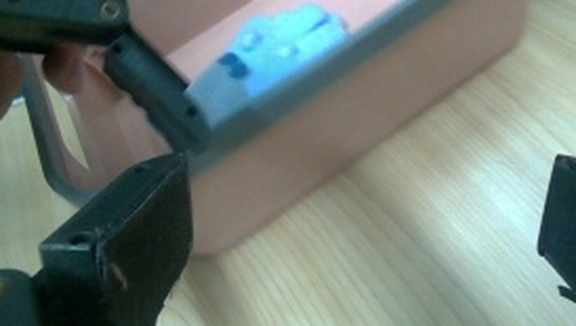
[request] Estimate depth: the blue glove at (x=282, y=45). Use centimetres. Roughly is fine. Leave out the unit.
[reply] 29
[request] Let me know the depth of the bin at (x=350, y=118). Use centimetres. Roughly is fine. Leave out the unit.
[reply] 22
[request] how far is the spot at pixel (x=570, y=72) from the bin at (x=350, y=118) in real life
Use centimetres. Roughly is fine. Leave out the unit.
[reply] 13
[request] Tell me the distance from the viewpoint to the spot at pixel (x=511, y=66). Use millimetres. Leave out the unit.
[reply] 255
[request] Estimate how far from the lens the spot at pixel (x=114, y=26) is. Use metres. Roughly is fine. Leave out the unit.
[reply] 0.14
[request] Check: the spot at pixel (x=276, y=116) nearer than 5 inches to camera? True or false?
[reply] false
